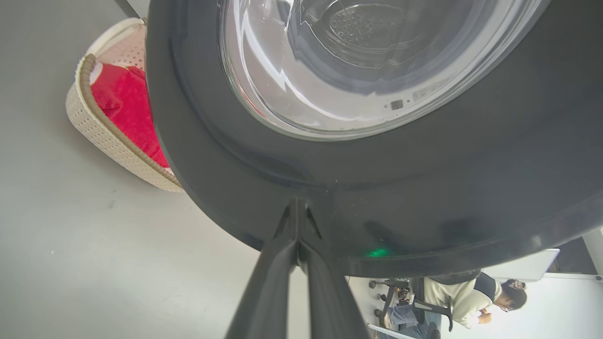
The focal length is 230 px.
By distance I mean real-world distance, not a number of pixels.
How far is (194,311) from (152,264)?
154 millimetres

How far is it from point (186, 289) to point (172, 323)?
0.070 metres

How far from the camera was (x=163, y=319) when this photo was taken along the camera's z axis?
453 mm

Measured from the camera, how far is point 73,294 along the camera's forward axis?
33.6 centimetres

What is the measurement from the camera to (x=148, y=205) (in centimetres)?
47.0

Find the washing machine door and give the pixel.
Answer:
(235,165)

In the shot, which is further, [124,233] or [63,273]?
[124,233]

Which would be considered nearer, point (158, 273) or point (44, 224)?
point (44, 224)

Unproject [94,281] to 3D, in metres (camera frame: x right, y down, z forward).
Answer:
(-0.342, 0.164, 0.366)

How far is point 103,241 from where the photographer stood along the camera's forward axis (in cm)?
38.8

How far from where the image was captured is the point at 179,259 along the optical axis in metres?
0.513

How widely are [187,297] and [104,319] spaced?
0.537 ft

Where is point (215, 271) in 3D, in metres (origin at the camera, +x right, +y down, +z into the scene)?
(-0.225, 0.233, 0.593)

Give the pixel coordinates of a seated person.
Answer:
(471, 294)

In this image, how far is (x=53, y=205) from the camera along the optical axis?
33.5 centimetres

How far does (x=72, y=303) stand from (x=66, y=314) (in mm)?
16

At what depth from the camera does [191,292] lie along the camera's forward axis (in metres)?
0.521

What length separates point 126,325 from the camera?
39.3 centimetres

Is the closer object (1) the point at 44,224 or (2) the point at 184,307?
(1) the point at 44,224
